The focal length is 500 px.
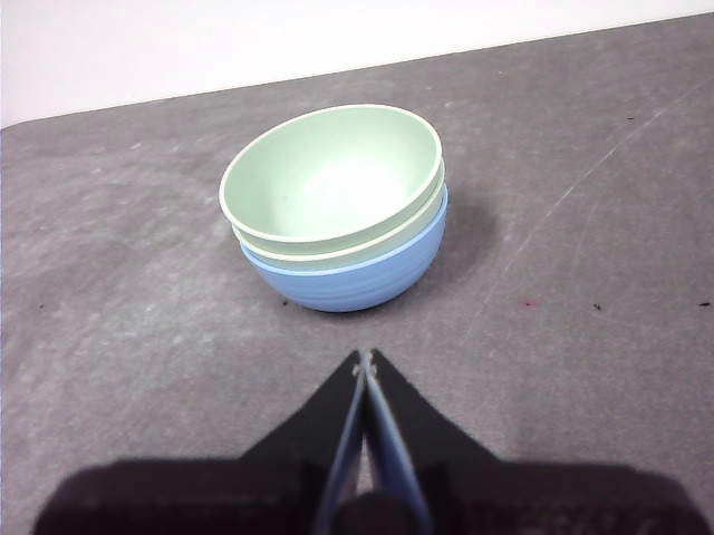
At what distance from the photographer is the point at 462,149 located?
47.1 centimetres

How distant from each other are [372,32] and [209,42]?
0.25 meters

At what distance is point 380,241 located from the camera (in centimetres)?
26.4

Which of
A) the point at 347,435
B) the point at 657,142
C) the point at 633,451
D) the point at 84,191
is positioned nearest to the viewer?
the point at 347,435

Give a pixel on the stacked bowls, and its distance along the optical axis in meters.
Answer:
[336,206], 0.376 meters

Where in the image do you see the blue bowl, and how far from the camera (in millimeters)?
[347, 278], 273 millimeters

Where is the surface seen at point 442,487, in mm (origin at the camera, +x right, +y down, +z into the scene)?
(9, 27, 61)

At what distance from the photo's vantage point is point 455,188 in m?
0.42

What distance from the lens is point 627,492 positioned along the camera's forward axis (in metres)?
0.05

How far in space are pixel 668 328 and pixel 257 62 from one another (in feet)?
2.27

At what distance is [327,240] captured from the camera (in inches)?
10.04

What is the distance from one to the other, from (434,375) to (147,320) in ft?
0.71

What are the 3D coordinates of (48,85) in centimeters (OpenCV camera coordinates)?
(-54.1, -30.8, 85.9)

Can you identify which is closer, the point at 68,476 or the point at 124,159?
the point at 68,476

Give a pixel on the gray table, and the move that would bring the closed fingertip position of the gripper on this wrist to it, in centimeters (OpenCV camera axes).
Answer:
(580, 369), offset (10.8, 2.6, 12.0)

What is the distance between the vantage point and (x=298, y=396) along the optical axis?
27.9 centimetres

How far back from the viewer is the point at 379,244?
10.45 inches

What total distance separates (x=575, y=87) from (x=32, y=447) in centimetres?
55.4

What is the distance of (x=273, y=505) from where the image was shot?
0.172 ft

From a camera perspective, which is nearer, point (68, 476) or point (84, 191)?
point (68, 476)
